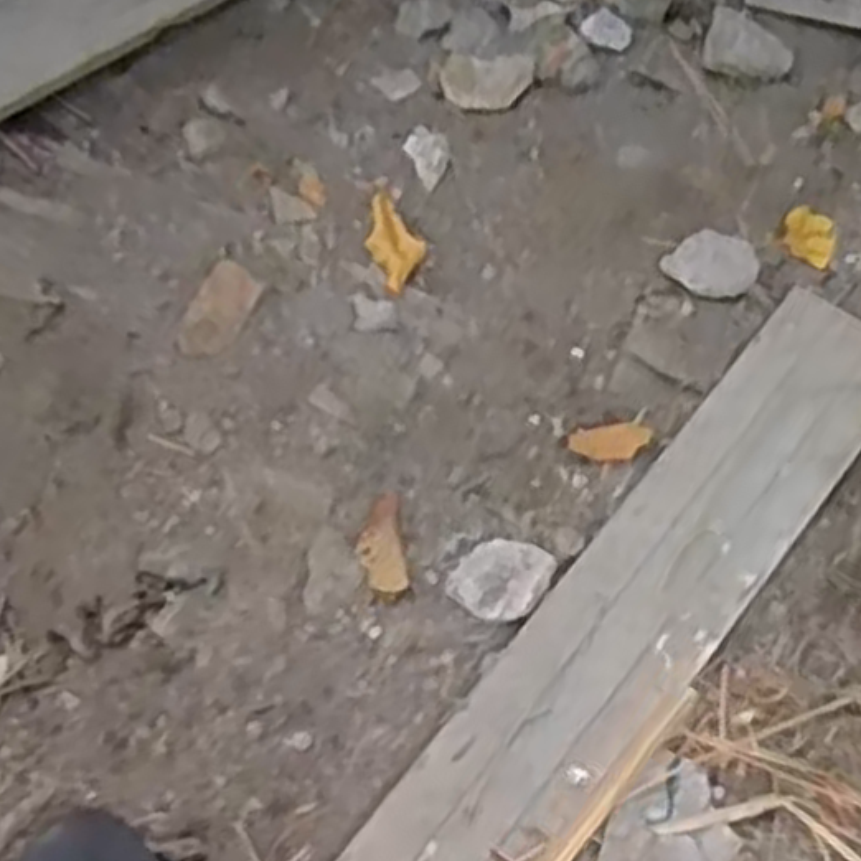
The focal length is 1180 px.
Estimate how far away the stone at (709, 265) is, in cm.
89.9
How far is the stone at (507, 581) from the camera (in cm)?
81.8
